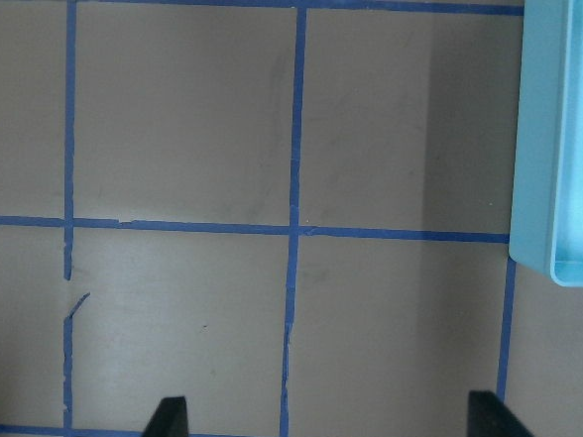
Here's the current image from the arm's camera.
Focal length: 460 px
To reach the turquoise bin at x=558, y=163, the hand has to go right.
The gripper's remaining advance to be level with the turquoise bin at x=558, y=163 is 25 centimeters.
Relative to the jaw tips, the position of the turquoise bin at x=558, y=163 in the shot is higher.
